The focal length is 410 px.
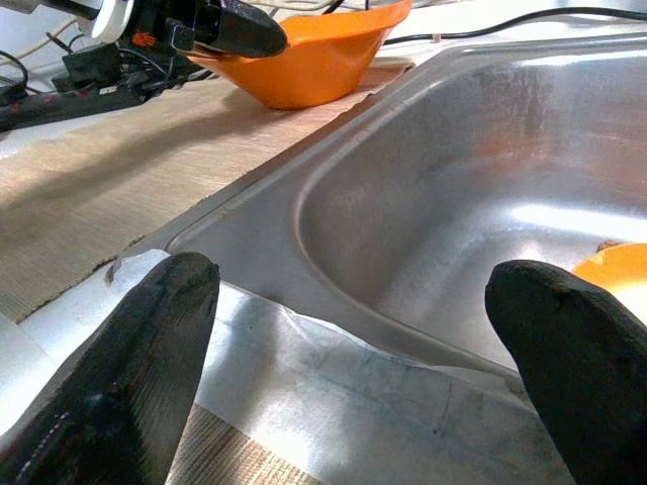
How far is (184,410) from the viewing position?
0.262 feet

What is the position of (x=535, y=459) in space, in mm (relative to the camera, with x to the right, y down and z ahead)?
(43, 46, 82)

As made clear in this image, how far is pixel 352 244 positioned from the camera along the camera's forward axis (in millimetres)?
285

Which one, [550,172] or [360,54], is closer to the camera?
[360,54]

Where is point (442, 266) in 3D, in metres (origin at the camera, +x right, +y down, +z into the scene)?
(0.115, 0.030, 0.392)

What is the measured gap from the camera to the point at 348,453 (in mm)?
89

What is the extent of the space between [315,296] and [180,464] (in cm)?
6.8

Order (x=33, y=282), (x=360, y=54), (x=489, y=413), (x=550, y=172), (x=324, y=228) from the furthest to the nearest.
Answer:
(x=550, y=172), (x=360, y=54), (x=324, y=228), (x=33, y=282), (x=489, y=413)

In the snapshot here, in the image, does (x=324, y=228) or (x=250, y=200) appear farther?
(x=324, y=228)

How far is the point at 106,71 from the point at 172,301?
22.23 inches

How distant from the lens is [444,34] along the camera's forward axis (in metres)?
0.478

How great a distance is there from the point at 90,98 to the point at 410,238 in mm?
458

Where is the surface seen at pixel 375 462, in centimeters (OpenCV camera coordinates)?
(1.1, 4.9, 8.6)

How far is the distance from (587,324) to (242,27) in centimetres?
26.6

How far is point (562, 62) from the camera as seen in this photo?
0.354 m

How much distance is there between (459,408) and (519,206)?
382mm

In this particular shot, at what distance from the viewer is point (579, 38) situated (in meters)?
0.363

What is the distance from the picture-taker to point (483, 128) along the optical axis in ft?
1.274

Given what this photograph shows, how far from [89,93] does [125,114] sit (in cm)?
8.8

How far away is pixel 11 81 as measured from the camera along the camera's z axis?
0.662 meters

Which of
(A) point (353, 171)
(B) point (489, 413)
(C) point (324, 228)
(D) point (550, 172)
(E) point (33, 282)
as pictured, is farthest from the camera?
(D) point (550, 172)

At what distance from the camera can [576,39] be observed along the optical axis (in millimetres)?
364

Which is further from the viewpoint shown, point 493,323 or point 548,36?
point 548,36
